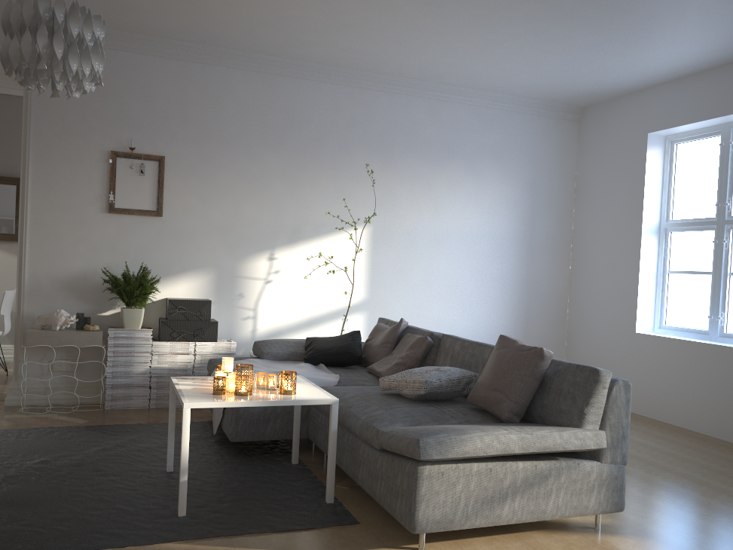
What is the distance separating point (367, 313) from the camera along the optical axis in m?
5.85

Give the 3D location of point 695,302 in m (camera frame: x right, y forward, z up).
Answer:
(2.71, 5.47, -0.23)

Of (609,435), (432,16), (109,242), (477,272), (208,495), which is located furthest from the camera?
(477,272)

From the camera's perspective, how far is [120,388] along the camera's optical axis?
4.91 m

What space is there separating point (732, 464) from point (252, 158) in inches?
161

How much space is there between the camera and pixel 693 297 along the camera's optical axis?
5.50 metres

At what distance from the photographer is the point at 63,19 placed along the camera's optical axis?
2.43 metres

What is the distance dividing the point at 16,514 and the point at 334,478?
1376 millimetres

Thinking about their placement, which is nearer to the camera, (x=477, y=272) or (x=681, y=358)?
(x=681, y=358)

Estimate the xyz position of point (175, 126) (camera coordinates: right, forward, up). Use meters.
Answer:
(-1.49, 5.23, 1.15)

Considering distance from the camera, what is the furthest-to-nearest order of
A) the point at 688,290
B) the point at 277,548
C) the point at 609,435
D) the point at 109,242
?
1. the point at 688,290
2. the point at 109,242
3. the point at 609,435
4. the point at 277,548

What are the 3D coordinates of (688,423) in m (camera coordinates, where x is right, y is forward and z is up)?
(2.51, 5.18, -1.16)

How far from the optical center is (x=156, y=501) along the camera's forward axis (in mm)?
3076

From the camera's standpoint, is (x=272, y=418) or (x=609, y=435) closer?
(x=609, y=435)

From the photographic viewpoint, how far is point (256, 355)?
15.7 feet

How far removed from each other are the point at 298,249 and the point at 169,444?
95.2 inches

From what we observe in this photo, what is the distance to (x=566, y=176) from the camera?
6.55 metres

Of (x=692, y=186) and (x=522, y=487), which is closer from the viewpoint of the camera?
(x=522, y=487)

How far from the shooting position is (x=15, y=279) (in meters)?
6.76

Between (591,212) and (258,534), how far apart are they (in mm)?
4724

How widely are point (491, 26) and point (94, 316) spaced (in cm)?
355

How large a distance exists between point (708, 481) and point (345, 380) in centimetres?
220

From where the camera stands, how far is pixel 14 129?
672cm
